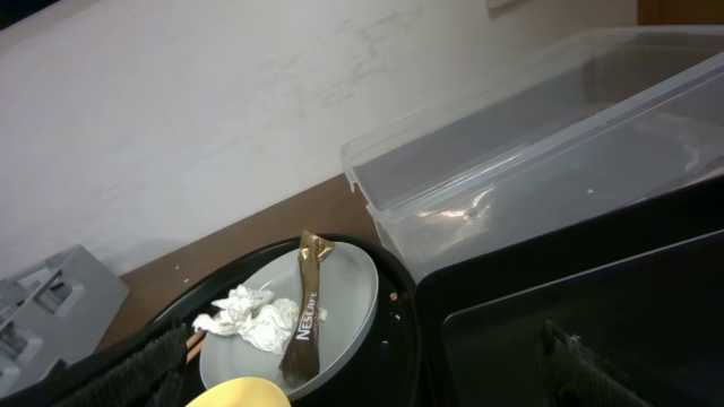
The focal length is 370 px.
If the end effector travels 0.085 m straight along where it's pointed, does it stop short of the pale grey plate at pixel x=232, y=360? Answer: Yes
left or right of the gripper, the pale grey plate? Answer: Left
Would you say the end effector should go up or down, in its camera view, to point directly at the pale grey plate? Answer: Down
